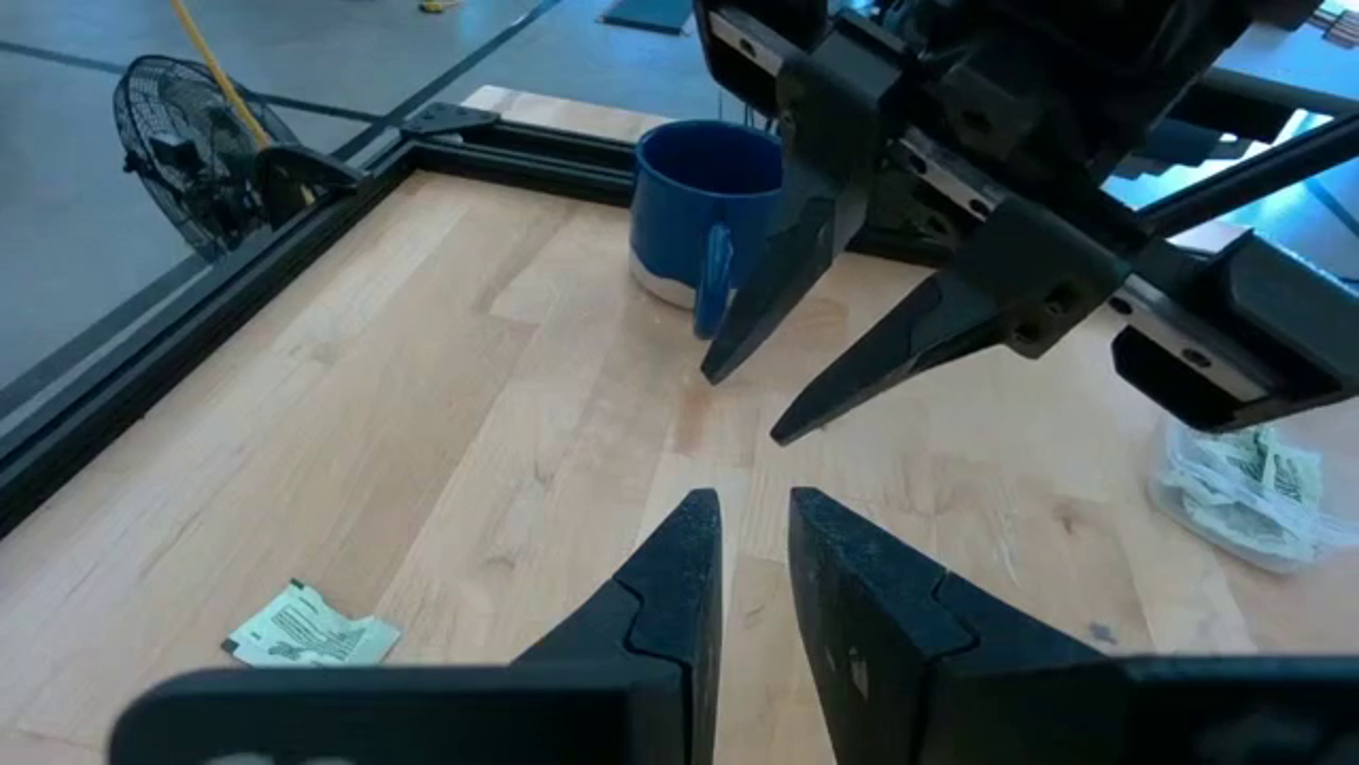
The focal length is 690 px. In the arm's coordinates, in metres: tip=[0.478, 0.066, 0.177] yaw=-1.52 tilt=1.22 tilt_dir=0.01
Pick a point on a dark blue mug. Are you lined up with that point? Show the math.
Dark blue mug: pixel (706, 209)
Where the gripper would land if lowered vertically: below the image
Gap right in the image: about 0.011 m
Gap up in the image: about 0.285 m
Image right, in the arm's axes = (cos(yaw), sin(yaw)) = (cos(-1.52), sin(-1.52)) = (0.051, -0.999)
Image up, in the arm's axes = (-sin(yaw), cos(yaw)) = (0.999, 0.051)
Move = gap right * image right + gap up * image up = 0.011 * (0.051, -0.999) + 0.285 * (0.999, 0.051) = (0.285, 0.004) m
Goal = tip + move = (0.478, 0.066) + (0.285, 0.004) = (0.763, 0.070) m
Distance to move = sqrt(0.285^2 + 0.004^2) = 0.285 m
Lined up (within 0.02 m)? 0.285 >= 0.02, so no
